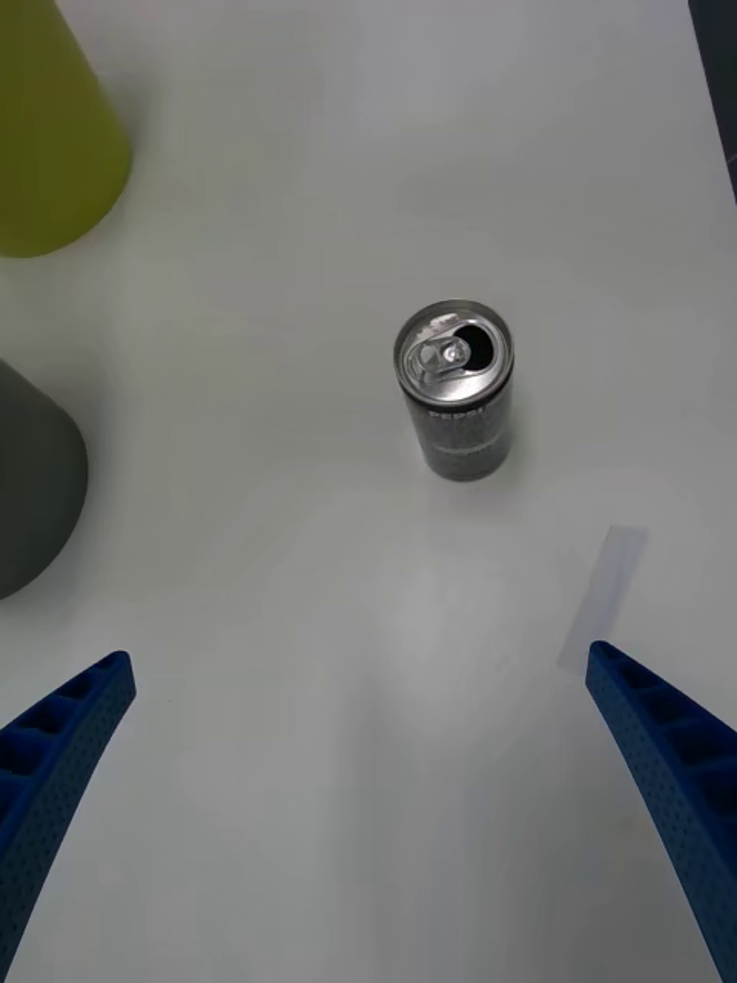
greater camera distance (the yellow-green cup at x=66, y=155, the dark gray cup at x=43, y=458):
yellow-green cup
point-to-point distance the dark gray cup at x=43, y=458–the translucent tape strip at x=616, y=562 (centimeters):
33.7
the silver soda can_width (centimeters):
4.7
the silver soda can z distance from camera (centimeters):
26.2
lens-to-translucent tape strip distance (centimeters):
32.0
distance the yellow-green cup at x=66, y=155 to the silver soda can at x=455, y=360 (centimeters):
35.8
